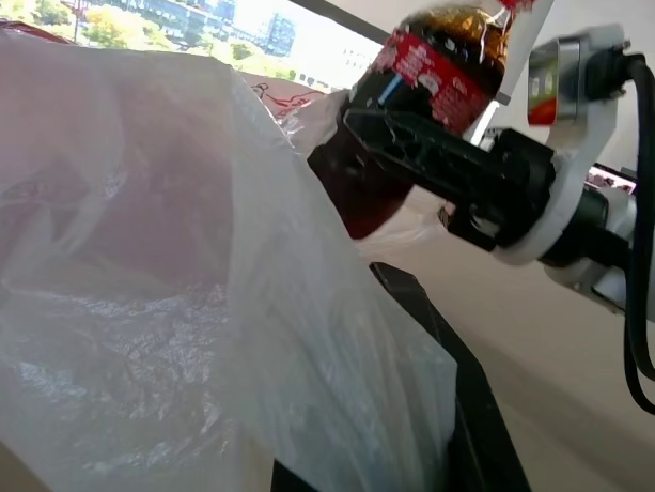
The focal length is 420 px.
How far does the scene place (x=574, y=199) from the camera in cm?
17.3

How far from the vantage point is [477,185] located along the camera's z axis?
6.78 inches

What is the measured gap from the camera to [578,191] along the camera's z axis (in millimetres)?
173

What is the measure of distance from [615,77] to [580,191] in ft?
0.146

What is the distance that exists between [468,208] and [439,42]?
0.071 metres

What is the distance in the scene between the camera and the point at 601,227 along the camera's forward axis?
183mm

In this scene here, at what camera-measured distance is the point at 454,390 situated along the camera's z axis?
0.204 ft

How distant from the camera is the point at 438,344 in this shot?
0.067 m

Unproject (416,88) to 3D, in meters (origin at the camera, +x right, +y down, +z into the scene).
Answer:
(0.037, -0.066, 0.177)

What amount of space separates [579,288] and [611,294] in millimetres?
13

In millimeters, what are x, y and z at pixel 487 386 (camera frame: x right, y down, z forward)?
(24, 21, 64)

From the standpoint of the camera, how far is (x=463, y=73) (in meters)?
0.176

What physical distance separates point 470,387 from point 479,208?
0.128 m

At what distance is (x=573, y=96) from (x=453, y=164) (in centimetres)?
5.8

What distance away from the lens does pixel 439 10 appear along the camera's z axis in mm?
187

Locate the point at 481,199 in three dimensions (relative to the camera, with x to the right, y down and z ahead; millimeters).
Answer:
(64, -19, 175)

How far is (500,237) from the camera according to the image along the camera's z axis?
0.187m
